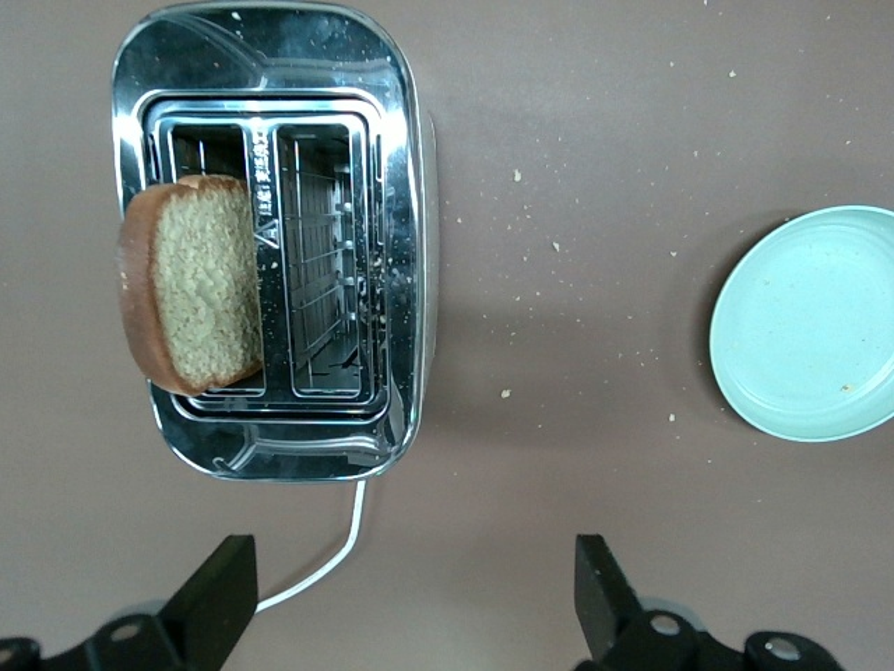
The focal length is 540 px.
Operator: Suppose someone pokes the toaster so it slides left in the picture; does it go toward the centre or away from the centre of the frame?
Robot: away from the centre
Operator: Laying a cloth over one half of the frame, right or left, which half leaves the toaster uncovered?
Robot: right
